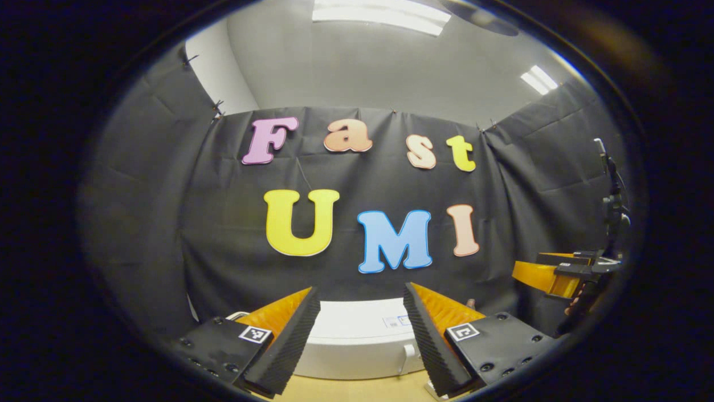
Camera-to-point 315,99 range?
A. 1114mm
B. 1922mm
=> B. 1922mm
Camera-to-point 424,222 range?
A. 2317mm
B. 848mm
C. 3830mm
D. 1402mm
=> B. 848mm
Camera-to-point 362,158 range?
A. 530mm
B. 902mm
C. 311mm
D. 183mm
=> B. 902mm
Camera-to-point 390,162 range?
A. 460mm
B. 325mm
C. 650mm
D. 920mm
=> D. 920mm
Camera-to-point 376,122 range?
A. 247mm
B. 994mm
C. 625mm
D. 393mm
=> B. 994mm
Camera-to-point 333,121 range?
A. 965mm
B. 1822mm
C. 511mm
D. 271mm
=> A. 965mm
